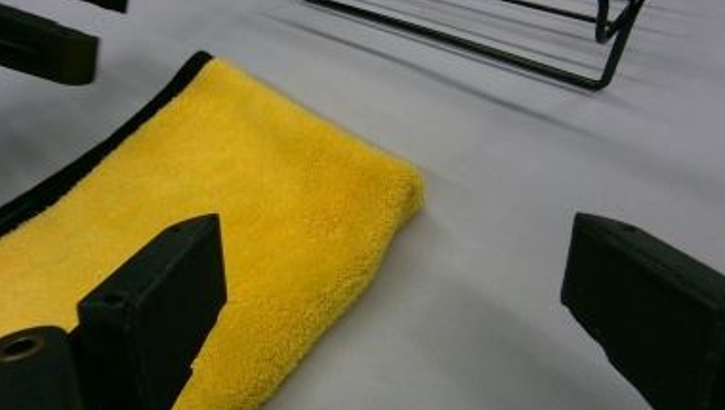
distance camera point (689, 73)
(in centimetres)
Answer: 18.0 cm
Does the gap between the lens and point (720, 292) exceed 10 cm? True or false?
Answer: false
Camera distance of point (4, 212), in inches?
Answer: 7.3 in
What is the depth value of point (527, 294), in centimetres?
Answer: 13.9 cm
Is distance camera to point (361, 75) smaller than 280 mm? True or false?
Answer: true
